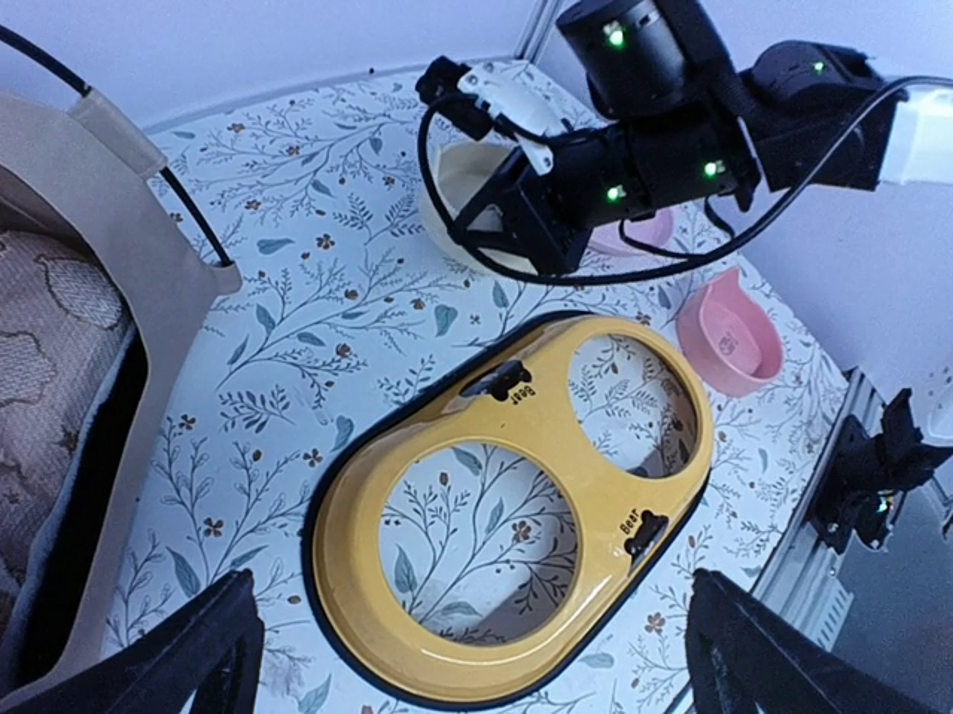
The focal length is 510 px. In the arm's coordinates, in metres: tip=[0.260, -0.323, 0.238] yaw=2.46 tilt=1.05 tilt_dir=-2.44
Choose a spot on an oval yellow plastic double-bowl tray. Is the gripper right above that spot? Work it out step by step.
Oval yellow plastic double-bowl tray: at (432, 670)
Where the gripper would land: (362, 627)
Gap right in the picture ≈ 0.040 m
Gap up in the picture ≈ -0.024 m
Picture right, in the arm's axes = (cos(yaw), sin(yaw)) = (cos(2.46), sin(2.46)) = (-0.777, 0.630)
Picture up, in the arm's axes = (-sin(yaw), cos(yaw)) = (-0.630, -0.777)
Move = gap right × picture right + gap up × picture up = 0.040 × (-0.777, 0.630) + (-0.024) × (-0.630, -0.777) = (-0.016, 0.044) m
Target = tip + move = (0.260, -0.323) + (-0.016, 0.044) = (0.244, -0.279) m
Length of the move = √((-0.016)² + 0.044²) = 0.047 m
Lined up (within 0.02 m)? 0.047 ≥ 0.02, so no
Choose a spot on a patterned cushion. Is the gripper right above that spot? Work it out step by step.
Patterned cushion: at (64, 319)
Where the gripper would land: (362, 627)
Gap right in the picture ≈ -0.203 m
Gap up in the picture ≈ 0.134 m
Picture right, in the arm's axes = (cos(yaw), sin(yaw)) = (cos(2.46), sin(2.46)) = (-0.777, 0.630)
Picture up, in the arm's axes = (-sin(yaw), cos(yaw)) = (-0.630, -0.777)
Move = gap right × picture right + gap up × picture up = -0.203 × (-0.777, 0.630) + 0.134 × (-0.630, -0.777) = (0.073, -0.232) m
Target = tip + move = (0.260, -0.323) + (0.073, -0.232) = (0.333, -0.555) m
Length of the move = √(0.073² + (-0.232)²) = 0.243 m
Lined up (within 0.02 m)? 0.243 ≥ 0.02, so no
